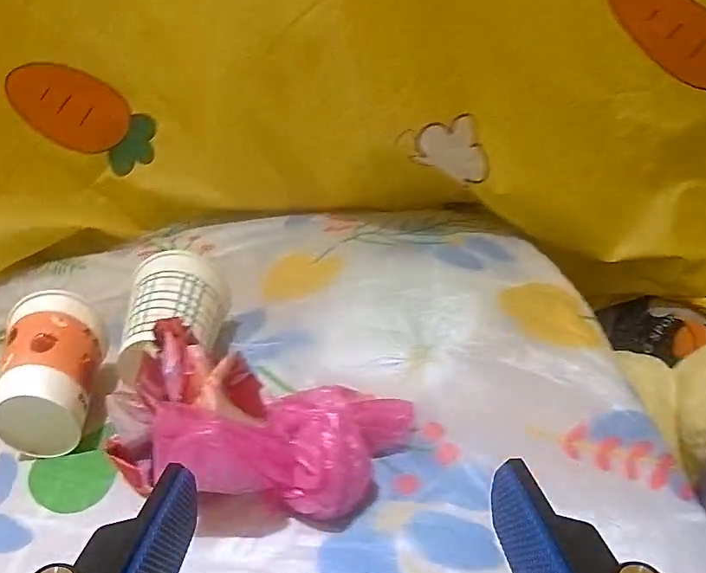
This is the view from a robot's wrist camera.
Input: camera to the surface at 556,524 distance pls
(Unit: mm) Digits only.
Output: 85
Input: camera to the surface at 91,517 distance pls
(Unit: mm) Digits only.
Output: 222
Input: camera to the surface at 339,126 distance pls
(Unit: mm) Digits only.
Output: 385
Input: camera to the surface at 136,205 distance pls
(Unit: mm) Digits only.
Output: 490
